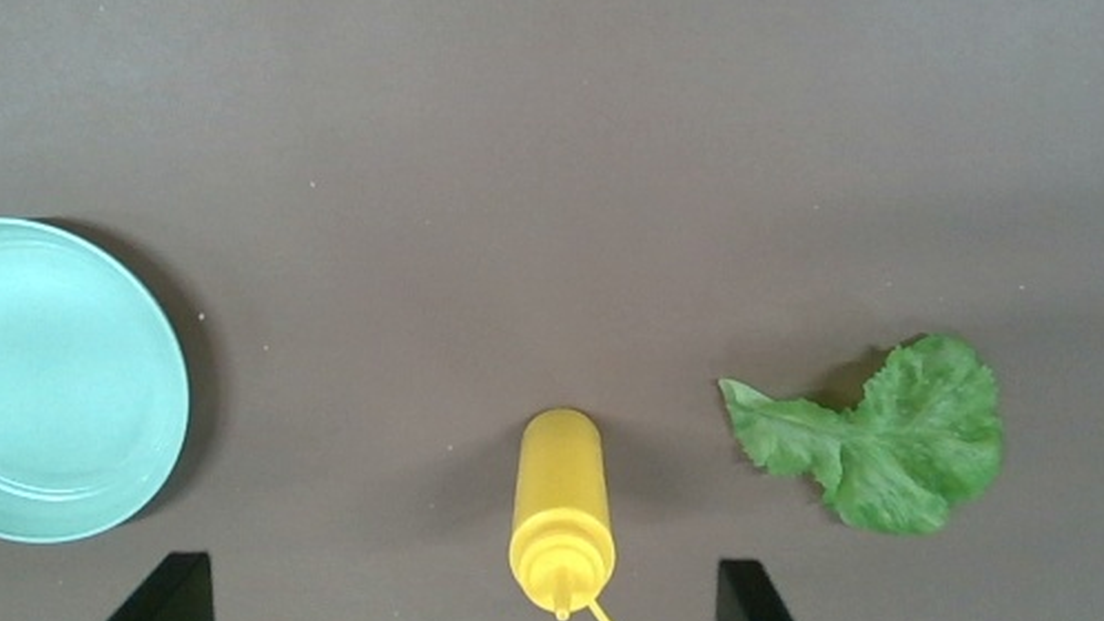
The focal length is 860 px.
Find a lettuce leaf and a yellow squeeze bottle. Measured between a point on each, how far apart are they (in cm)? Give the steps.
Lettuce leaf: at (890, 435), depth ≈ 49.6 cm
Yellow squeeze bottle: at (564, 506), depth ≈ 38.7 cm
Difference across the image ≈ 19.4 cm
Depth difference = 49.6 - 38.7 = 10.9 cm
Distance = √(difference across the image² + depth difference²) = √(19.4² + 10.9²) = 22.3 cm
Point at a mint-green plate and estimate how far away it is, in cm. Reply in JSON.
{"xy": [18, 378], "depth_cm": 51.6}
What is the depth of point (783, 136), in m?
0.477
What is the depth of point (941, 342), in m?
0.491
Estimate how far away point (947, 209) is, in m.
0.483
